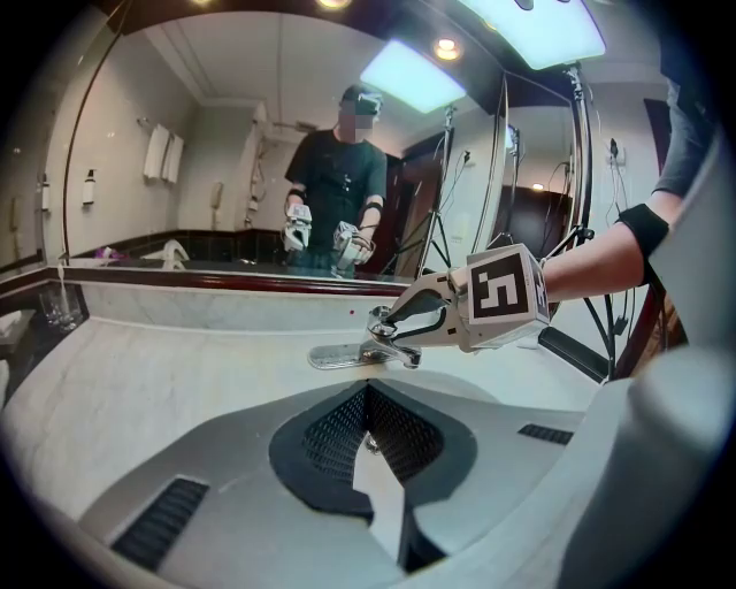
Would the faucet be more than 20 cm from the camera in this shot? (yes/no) Yes
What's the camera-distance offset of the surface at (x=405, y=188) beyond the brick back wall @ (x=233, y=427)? I don't see a brick back wall.
